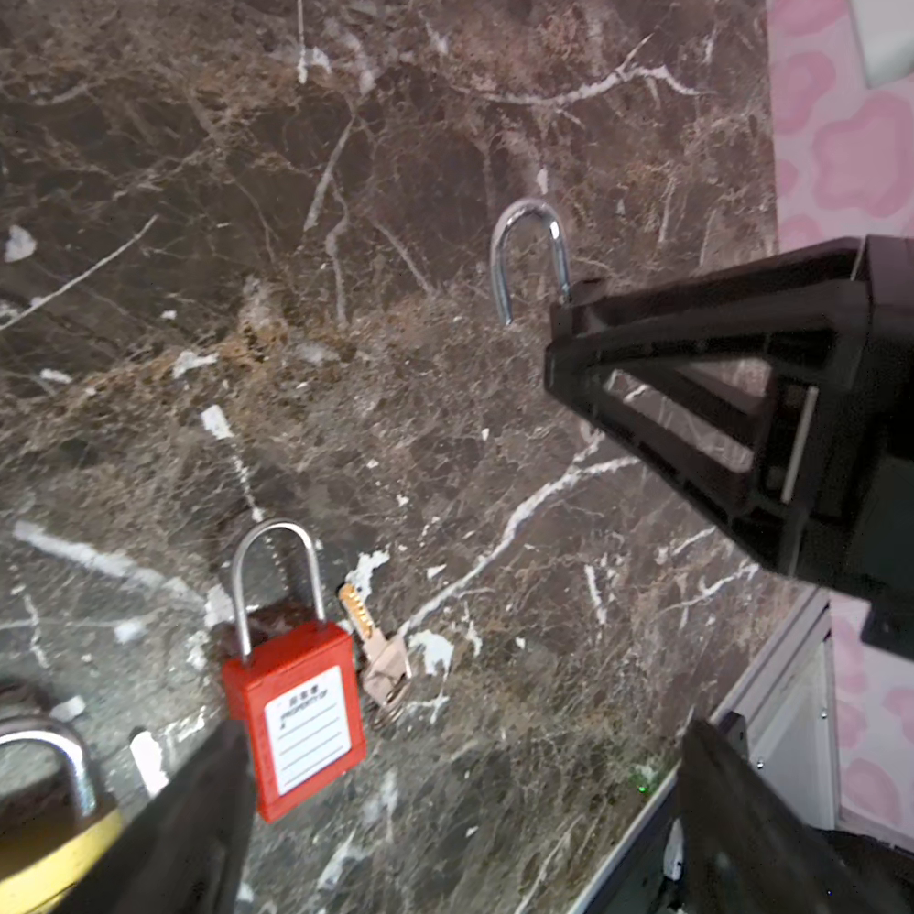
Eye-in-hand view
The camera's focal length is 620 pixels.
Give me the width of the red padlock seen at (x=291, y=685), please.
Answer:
1.6 inches
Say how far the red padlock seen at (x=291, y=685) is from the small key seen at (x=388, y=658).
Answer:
2.2 inches
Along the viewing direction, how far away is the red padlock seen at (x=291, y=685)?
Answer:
7.8 inches
